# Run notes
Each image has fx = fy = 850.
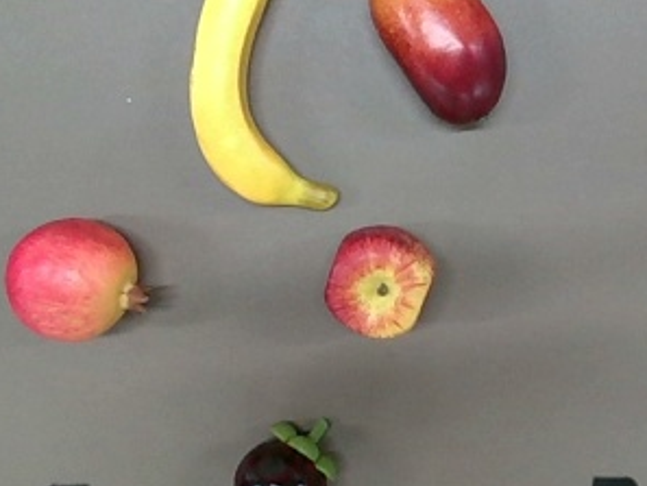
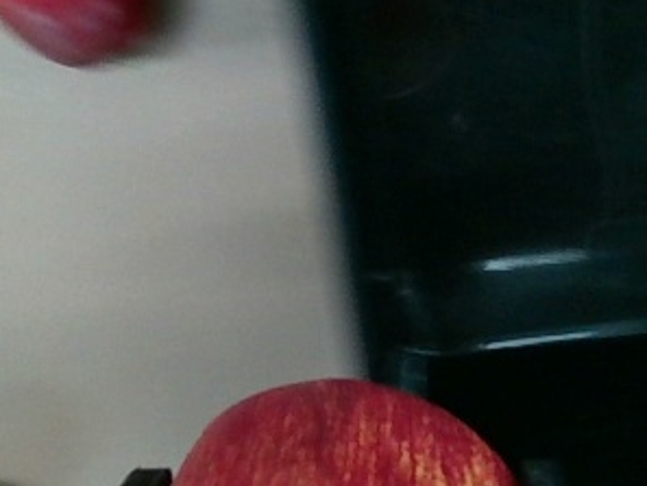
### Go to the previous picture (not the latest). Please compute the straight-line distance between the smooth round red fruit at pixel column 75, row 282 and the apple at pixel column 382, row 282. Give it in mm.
approx 186 mm

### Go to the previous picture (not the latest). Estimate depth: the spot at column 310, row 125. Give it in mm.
The camera is 558 mm from the spot at column 310, row 125.

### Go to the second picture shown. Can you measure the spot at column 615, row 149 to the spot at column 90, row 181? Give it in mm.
Estimated: 212 mm.

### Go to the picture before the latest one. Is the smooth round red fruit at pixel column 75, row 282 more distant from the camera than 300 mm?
Yes.

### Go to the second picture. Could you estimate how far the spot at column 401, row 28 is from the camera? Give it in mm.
Roughly 312 mm from the viewpoint.

